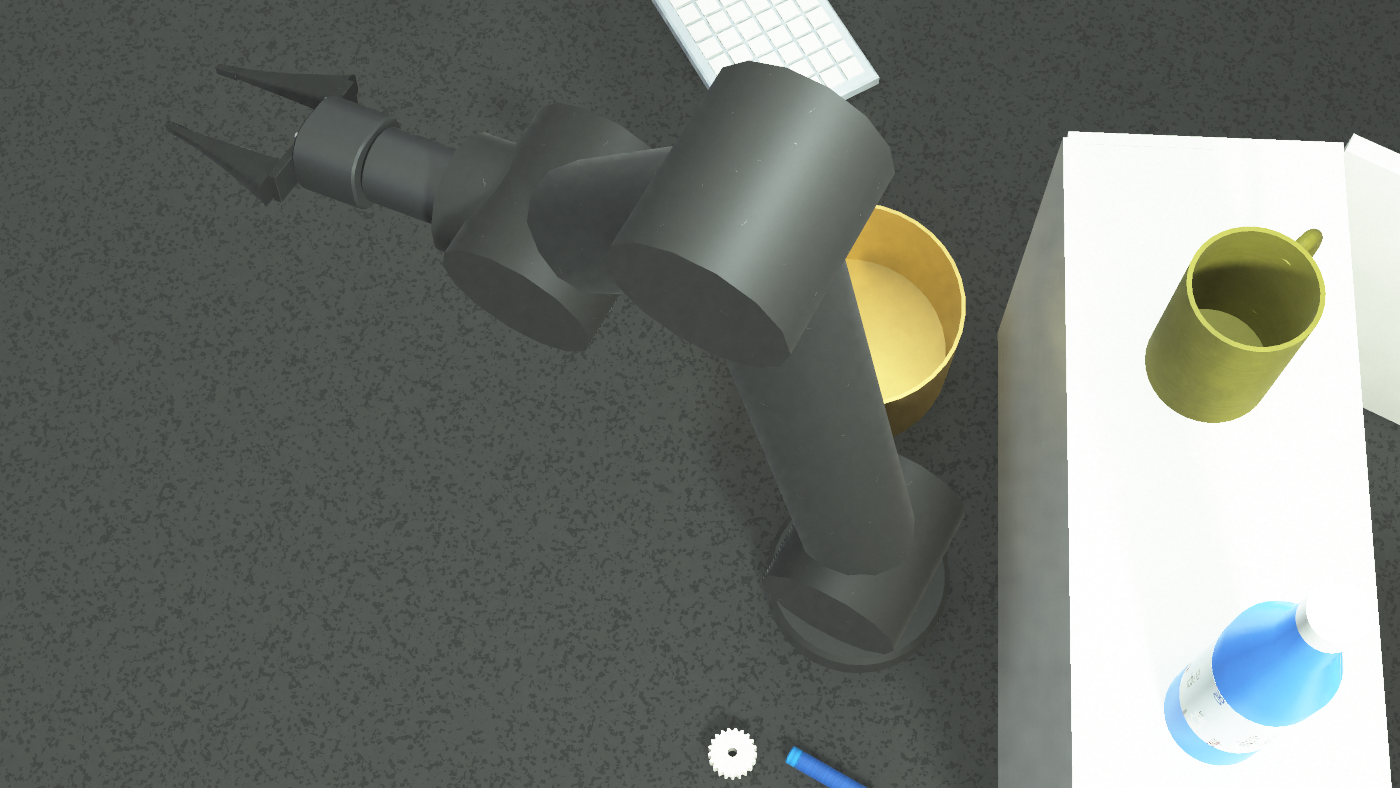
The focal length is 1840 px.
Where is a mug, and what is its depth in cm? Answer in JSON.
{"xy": [1244, 307], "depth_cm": 112.2}
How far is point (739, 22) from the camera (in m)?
1.583
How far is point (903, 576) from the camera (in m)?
1.272
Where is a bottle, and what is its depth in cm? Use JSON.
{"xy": [1265, 673], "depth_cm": 89.8}
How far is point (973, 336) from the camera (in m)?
1.489
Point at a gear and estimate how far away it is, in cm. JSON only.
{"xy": [727, 761], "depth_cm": 135.6}
